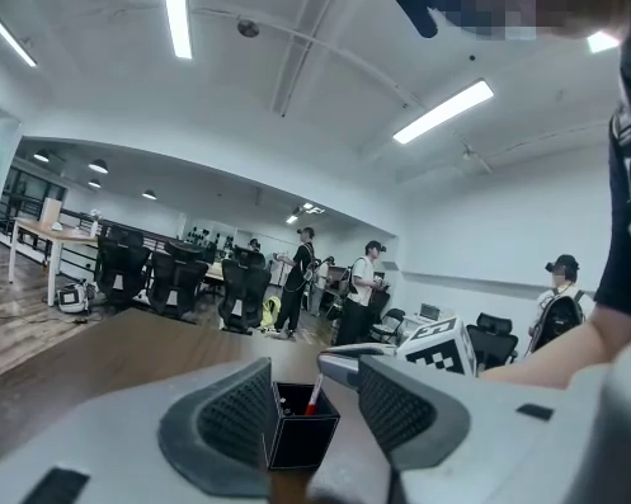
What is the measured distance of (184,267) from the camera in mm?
1522

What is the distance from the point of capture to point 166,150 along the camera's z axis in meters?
2.217

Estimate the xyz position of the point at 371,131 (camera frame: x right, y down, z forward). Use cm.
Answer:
(88.5, -192.4, 272.9)

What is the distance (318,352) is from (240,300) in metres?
1.300

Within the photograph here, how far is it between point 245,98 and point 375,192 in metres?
2.739

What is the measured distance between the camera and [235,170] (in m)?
2.556

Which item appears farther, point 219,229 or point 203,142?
point 219,229

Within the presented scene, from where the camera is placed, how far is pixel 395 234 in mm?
3462

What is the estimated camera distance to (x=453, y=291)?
248.6 cm

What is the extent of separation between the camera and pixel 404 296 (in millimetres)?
3306

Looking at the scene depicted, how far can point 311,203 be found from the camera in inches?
119.63

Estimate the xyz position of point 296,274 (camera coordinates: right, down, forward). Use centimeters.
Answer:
(-27.8, 33.4, 277.0)

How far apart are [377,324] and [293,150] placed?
344.8 cm

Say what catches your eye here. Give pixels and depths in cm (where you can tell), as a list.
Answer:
- holder (301, 433): 20.5 cm
- red pen (314, 395)

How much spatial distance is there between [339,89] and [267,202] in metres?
2.957

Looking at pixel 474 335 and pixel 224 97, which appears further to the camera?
pixel 224 97

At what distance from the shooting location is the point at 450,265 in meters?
2.569
